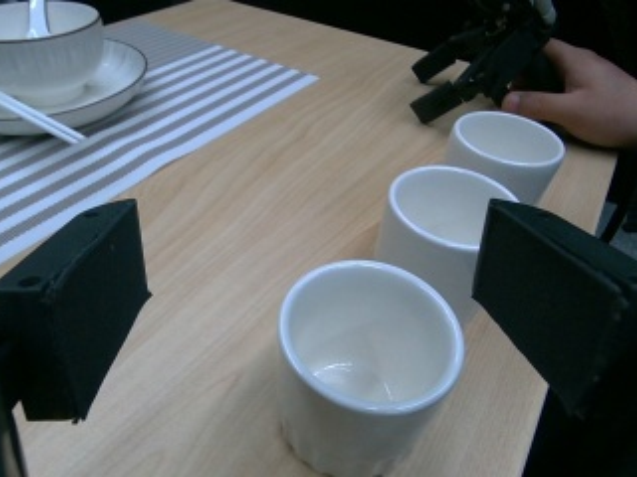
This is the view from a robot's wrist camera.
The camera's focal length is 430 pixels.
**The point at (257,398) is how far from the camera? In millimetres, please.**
200 millimetres

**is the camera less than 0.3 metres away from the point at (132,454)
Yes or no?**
Yes

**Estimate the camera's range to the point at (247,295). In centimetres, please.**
24.3 centimetres

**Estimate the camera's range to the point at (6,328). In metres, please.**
0.064 metres

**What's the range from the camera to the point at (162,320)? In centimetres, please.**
22.5 centimetres

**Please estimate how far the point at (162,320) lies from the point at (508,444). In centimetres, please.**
17.6 centimetres

